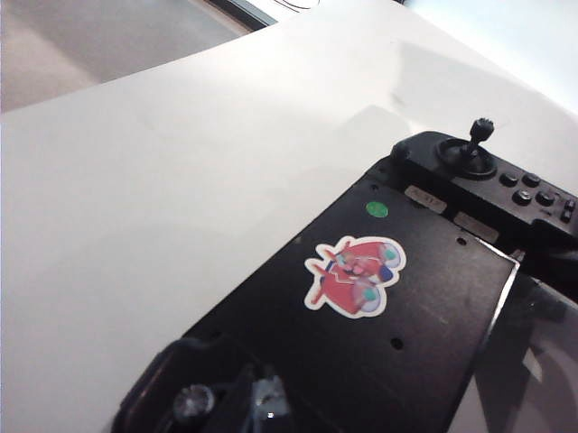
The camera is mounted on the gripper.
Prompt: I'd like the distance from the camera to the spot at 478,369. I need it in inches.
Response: 7.1 in

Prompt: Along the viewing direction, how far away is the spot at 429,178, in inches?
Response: 7.8 in

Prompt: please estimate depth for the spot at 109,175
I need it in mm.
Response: 189 mm

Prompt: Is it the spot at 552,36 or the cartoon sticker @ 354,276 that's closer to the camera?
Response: the cartoon sticker @ 354,276

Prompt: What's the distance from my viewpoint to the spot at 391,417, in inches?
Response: 4.9 in

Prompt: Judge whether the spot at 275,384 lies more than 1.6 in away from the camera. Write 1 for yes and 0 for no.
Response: 1

